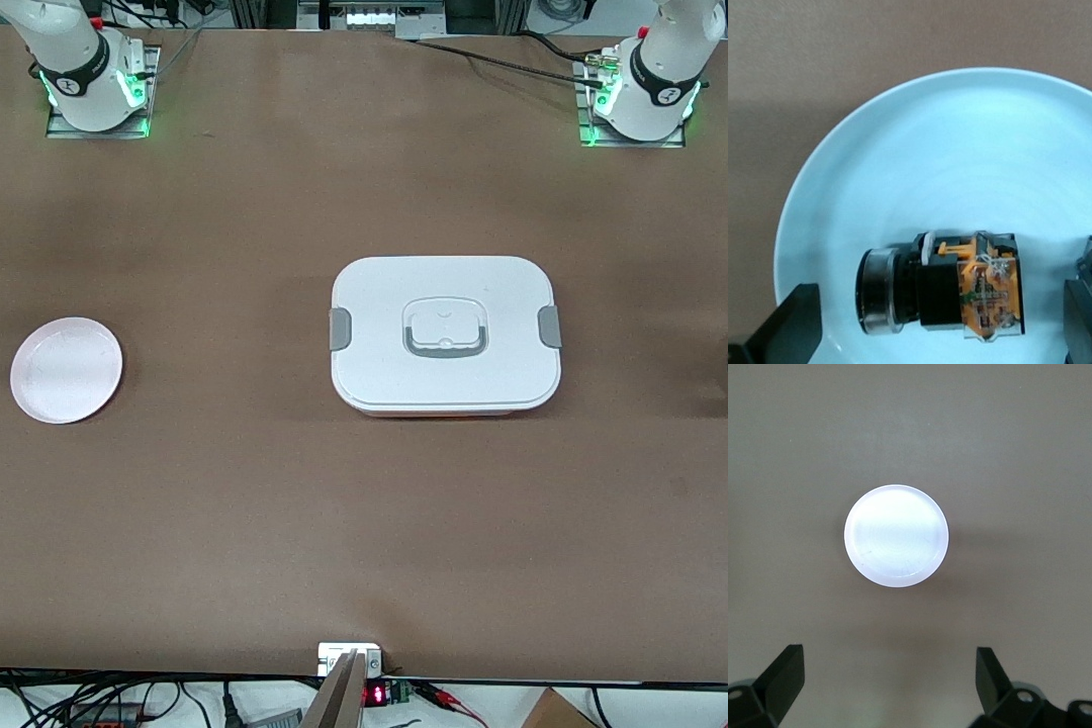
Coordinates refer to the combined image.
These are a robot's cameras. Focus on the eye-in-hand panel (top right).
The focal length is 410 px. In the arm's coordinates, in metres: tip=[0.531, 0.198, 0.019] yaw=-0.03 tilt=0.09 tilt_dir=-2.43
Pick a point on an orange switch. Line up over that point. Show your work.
Orange switch: at (947, 296)
Where the gripper would land: (944, 290)
Error right in the image ≈ 0.001 m
Error up in the image ≈ -0.002 m
Image right, in the arm's axes = (cos(yaw), sin(yaw)) = (cos(-0.03), sin(-0.03)) = (1.000, -0.030)
Image up, in the arm's axes = (-sin(yaw), cos(yaw)) = (0.030, 1.000)
Move = error right · image right + error up · image up = 0.001 · (1.000, -0.030) + (-0.002) · (0.030, 1.000) = (0.001, -0.002) m
Goal = tip + move = (0.531, 0.198) + (0.001, -0.002) = (0.532, 0.196) m
Length of the move = √(0.001² + (-0.002)²) = 0.002 m
Lined up before moving (within 0.02 m)? 0.002 < 0.02, so yes
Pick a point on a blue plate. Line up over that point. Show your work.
Blue plate: at (978, 130)
Where the gripper would land: (944, 290)
Error right in the image ≈ 0.013 m
Error up in the image ≈ 0.060 m
Image right, in the arm's axes = (cos(yaw), sin(yaw)) = (cos(-0.03), sin(-0.03)) = (1.000, -0.030)
Image up, in the arm's axes = (-sin(yaw), cos(yaw)) = (0.030, 1.000)
Move = error right · image right + error up · image up = 0.013 · (1.000, -0.030) + 0.060 · (0.030, 1.000) = (0.015, 0.060) m
Goal = tip + move = (0.531, 0.198) + (0.015, 0.060) = (0.546, 0.258) m
Length of the move = √(0.015² + 0.060²) = 0.062 m
Lined up before moving (within 0.02 m)? 0.062 ≥ 0.02, so no
